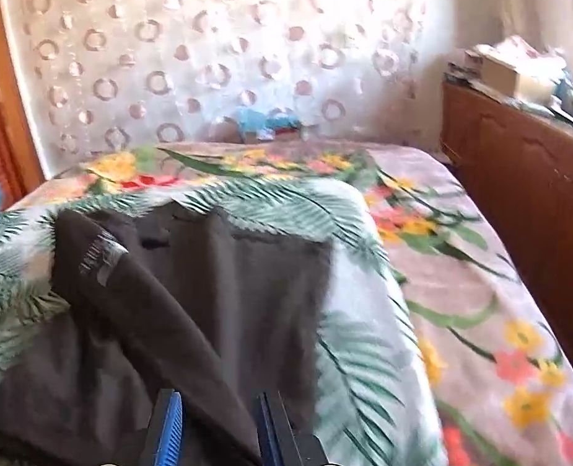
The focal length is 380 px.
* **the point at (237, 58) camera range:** 1751 mm
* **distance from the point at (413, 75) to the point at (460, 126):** 343 mm
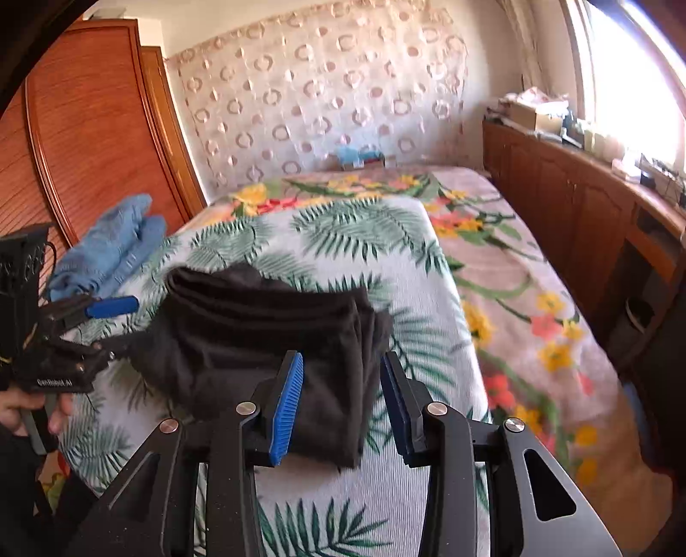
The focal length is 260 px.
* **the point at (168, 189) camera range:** 976 mm
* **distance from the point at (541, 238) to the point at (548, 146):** 480 mm
